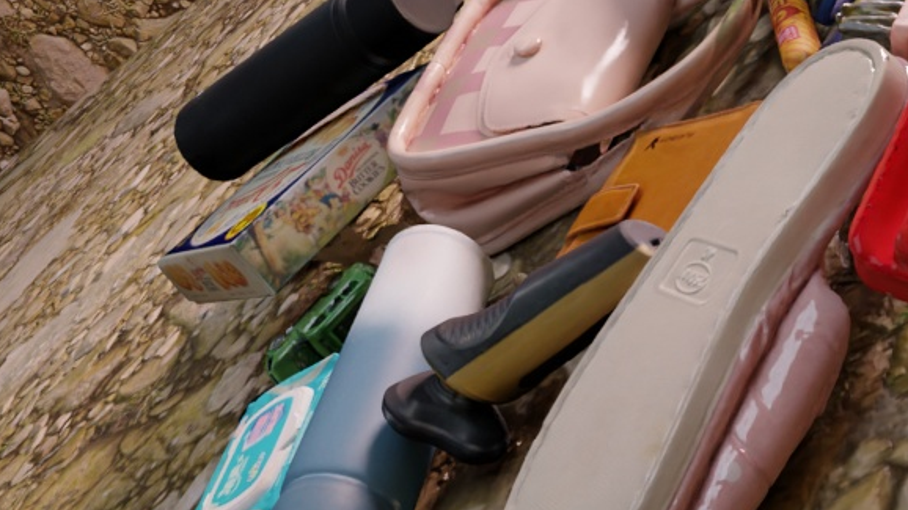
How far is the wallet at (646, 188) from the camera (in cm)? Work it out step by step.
Edge pixels: (560, 252), (757, 104)
True size across the line of sight: about 12.0 cm
Size in the image = sqrt((757 - 560)^2 + (252 - 104)^2) = 246 px
Focal length: about 1440 px
Distance = focal length * true size / size in the image = 1440 * 12.0 / 246 = 70.2 cm
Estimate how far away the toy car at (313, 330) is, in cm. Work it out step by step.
Edge pixels: (374, 268), (269, 377)
True size across the line of sight: about 9.2 cm
Size in the image = sqrt((374 - 269)^2 + (377 - 268)^2) = 151 px
Distance = focal length * true size / size in the image = 1440 * 9.2 / 151 = 87.7 cm
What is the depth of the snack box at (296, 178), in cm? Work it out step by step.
Edge pixels: (181, 294), (419, 73)
True size across the line of sight: about 21.8 cm
Size in the image = sqrt((419 - 181)^2 + (294 - 73)^2) = 325 px
Distance = focal length * true size / size in the image = 1440 * 21.8 / 325 = 96.6 cm
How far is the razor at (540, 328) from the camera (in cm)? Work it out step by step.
Edge pixels: (636, 219), (451, 458)
True size across the line of sight: about 13.4 cm
Size in the image = sqrt((636 - 451)^2 + (458 - 219)^2) = 302 px
Distance = focal length * true size / size in the image = 1440 * 13.4 / 302 = 63.9 cm
